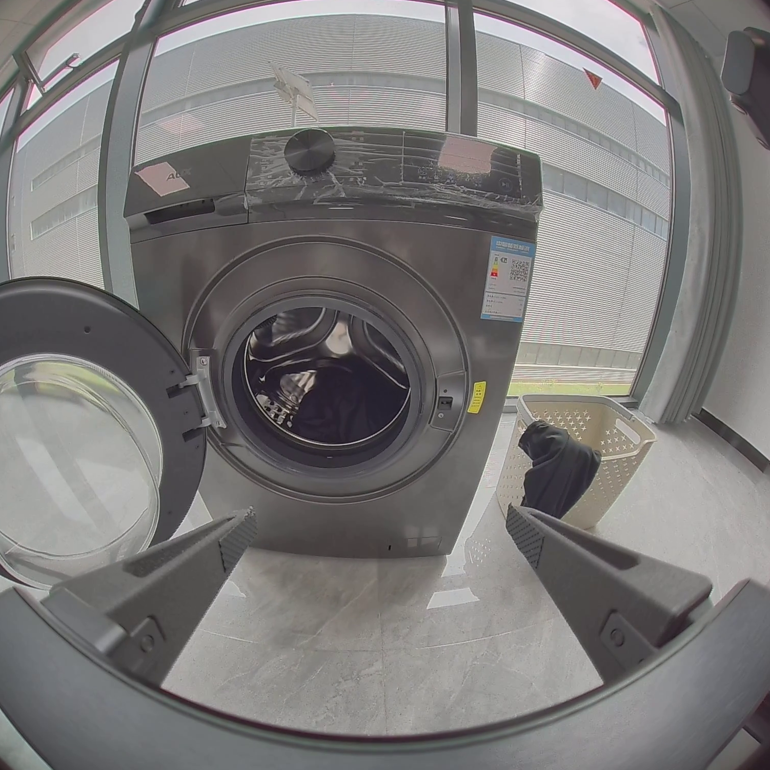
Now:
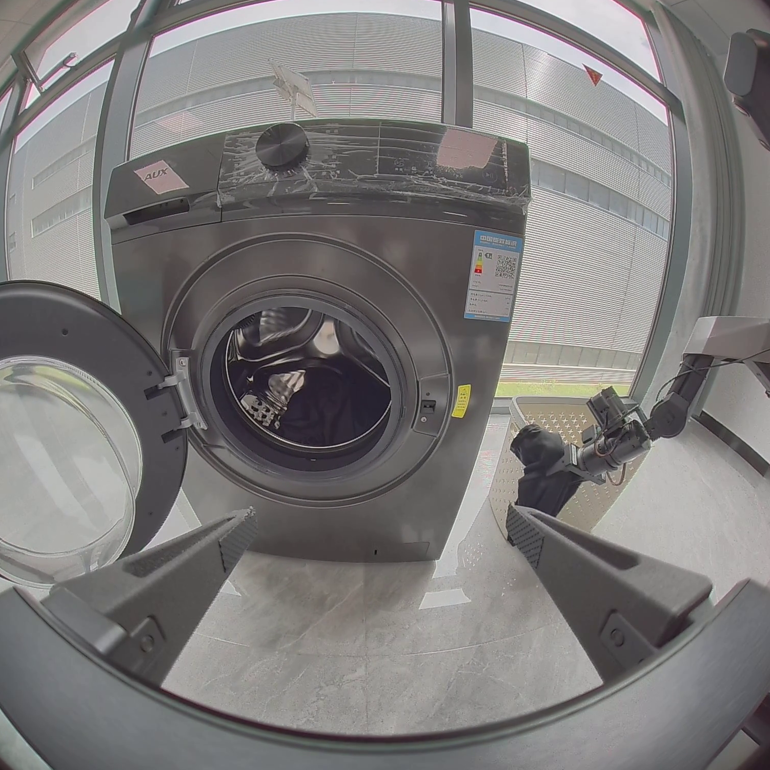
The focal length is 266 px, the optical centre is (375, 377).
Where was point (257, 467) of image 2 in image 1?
[275, 465]
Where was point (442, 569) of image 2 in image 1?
[451, 566]
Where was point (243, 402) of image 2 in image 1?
[258, 401]
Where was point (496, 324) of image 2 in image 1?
[510, 325]
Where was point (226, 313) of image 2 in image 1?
[251, 313]
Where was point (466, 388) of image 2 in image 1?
[481, 386]
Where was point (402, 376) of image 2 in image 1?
[421, 373]
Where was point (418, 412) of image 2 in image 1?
[436, 409]
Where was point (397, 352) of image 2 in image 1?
[417, 351]
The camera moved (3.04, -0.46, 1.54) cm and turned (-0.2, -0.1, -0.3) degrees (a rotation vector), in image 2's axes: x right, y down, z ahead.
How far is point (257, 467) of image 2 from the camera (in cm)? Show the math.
In image 1: (275, 465)
Lens distortion: too large to triangulate
Depth by eye ≈ 44.0 cm
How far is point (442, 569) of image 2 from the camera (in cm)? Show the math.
In image 1: (451, 566)
Lens distortion: too large to triangulate
Depth by eye ≈ 56.4 cm
